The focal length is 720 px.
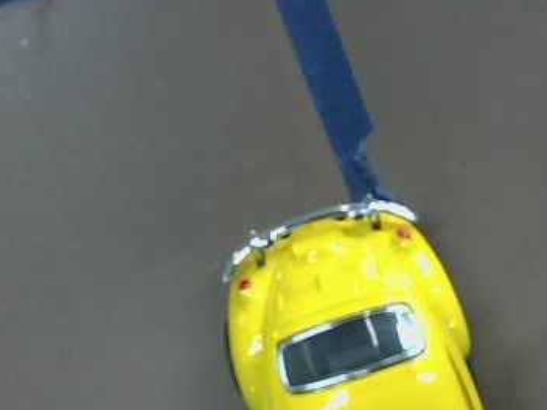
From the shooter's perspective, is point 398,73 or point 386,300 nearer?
point 386,300

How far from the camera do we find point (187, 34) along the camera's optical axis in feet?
0.520

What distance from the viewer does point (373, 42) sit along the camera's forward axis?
156mm

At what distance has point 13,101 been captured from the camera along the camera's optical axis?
16.2 cm

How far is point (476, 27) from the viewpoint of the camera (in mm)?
154

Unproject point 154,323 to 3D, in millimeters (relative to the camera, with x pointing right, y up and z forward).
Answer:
(-26, -27, 164)

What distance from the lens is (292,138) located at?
0.521 ft

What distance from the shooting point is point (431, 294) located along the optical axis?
0.135 m

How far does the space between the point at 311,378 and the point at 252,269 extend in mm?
28

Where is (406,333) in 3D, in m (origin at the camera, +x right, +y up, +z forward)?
(0.024, -0.023, 0.127)

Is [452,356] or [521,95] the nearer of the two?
[452,356]

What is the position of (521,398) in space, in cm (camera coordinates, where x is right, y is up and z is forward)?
(5.7, -4.4, 15.9)

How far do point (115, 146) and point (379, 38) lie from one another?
0.062 metres

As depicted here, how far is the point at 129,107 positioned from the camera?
0.161 meters

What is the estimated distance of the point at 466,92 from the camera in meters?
0.155

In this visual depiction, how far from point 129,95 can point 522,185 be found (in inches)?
3.46

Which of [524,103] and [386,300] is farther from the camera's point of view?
[524,103]

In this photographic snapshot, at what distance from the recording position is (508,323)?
0.520ft

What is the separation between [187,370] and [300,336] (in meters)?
0.044

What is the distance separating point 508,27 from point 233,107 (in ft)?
0.203

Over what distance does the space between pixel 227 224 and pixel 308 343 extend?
4.1 cm
